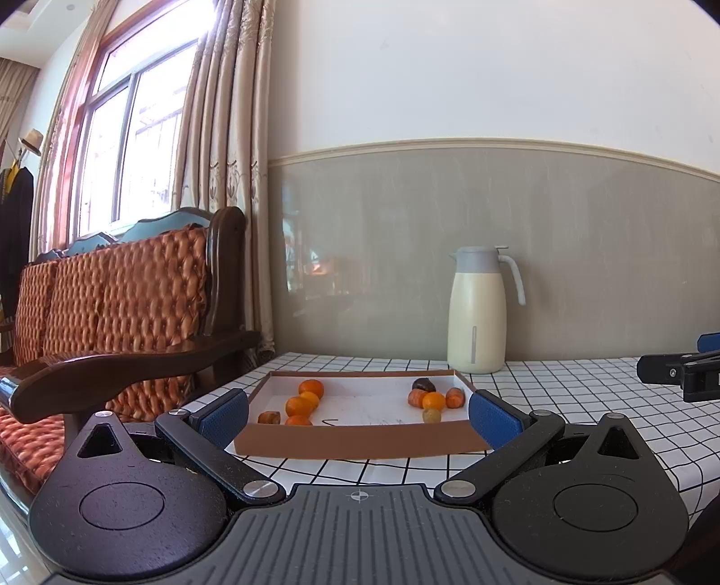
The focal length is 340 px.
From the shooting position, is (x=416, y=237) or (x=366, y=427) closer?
(x=366, y=427)

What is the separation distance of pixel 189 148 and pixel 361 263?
677mm

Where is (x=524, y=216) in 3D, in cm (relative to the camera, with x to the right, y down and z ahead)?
(42.1, -24.1, 76.4)

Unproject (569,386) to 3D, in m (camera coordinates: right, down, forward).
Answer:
(0.413, 0.150, 0.560)

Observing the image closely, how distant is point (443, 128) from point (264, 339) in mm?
772

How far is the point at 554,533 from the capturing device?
0.04m

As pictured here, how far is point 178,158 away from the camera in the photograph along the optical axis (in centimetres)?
89.4

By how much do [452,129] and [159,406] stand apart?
3.549 feet

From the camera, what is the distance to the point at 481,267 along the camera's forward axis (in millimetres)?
679

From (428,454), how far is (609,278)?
72.1cm

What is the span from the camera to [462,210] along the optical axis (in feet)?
2.64

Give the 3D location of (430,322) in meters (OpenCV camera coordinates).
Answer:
(0.183, 0.032, 0.853)

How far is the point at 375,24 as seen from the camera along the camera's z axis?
2.651 ft

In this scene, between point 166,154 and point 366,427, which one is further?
point 166,154

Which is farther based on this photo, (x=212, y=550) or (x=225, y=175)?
(x=225, y=175)

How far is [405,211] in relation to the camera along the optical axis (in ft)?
2.77

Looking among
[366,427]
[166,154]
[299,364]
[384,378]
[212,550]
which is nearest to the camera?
[212,550]

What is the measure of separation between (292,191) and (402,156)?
1.074 feet

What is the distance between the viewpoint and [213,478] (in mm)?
62

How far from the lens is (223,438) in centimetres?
10.5

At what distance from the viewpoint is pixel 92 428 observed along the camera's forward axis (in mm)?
69

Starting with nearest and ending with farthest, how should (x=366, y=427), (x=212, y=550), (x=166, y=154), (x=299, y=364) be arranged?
(x=212, y=550)
(x=366, y=427)
(x=299, y=364)
(x=166, y=154)

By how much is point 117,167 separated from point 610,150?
199.1cm
